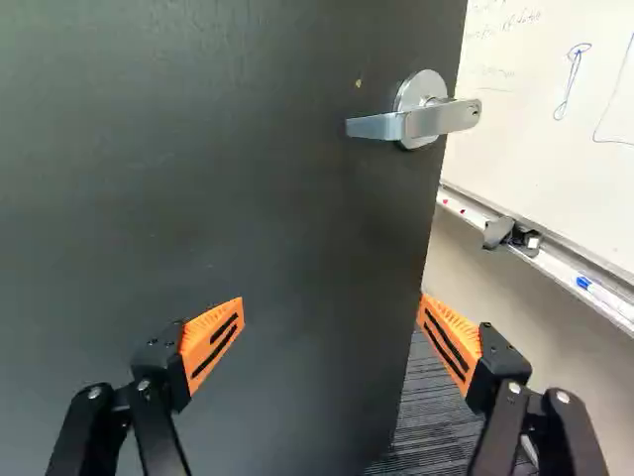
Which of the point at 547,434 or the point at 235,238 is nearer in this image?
the point at 547,434

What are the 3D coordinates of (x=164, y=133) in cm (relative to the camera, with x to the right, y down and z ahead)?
(-12.0, -8.6, 17.6)

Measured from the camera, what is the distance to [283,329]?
1.061 feet

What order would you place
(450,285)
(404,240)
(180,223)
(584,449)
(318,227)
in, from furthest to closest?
(450,285) → (404,240) → (318,227) → (180,223) → (584,449)

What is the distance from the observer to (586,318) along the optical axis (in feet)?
1.874

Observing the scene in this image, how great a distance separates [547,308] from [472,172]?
0.489m

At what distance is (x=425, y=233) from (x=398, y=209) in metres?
0.088

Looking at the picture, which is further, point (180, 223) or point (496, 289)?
point (496, 289)

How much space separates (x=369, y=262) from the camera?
0.363m

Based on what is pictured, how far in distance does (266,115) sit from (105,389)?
214 millimetres

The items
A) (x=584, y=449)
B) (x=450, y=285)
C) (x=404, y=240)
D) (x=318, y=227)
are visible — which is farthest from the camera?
(x=450, y=285)

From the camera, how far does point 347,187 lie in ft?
0.940

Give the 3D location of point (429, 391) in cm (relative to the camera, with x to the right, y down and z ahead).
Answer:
(43.0, 58.8, 96.3)

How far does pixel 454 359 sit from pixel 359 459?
75.3 cm

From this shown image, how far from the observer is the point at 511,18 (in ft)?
1.958

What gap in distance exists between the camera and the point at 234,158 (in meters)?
0.208

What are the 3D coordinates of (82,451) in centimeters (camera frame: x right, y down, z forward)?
(-8.4, 7.0, 7.7)

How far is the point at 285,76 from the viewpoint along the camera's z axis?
0.671 feet

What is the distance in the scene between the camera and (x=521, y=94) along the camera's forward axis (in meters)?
0.610

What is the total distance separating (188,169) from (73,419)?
170mm

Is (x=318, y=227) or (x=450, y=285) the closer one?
(x=318, y=227)

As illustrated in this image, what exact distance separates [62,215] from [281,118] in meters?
0.180

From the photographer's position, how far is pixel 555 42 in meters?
0.503
